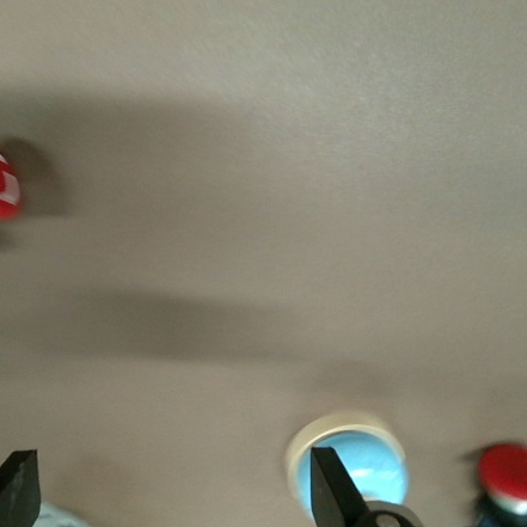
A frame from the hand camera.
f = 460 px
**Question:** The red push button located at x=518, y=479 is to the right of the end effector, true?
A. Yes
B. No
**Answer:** A

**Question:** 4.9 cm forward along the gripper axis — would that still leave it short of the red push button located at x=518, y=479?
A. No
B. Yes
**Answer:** B

